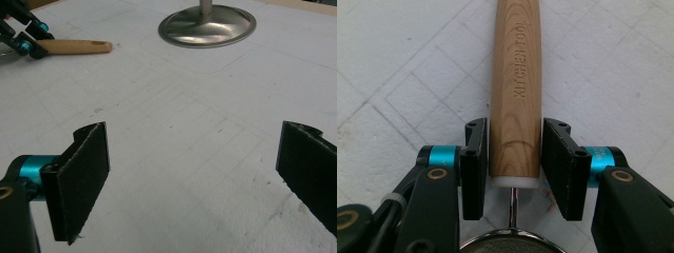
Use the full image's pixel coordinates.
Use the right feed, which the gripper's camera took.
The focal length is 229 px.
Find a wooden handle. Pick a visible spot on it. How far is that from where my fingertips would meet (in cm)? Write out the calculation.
Where the fingertips would meet: pixel (512, 141), depth: about 11.4 cm
Wooden handle: pixel (514, 79), depth: about 8.8 cm
Ahead = object depth - fingertip depth = 8.8 - 11.4 = -2.6 cm
Right of the fingertips: about -0.1 cm
Down from the fingertips: about -2.6 cm
Distance = sqrt(ahead^2 + right^2 + down^2) = sqrt((-2.6)^2 + (-0.1)^2 + (-2.6)^2) = 3.7 cm
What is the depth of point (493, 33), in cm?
12.5
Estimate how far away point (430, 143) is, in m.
0.11
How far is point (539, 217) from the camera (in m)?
0.10
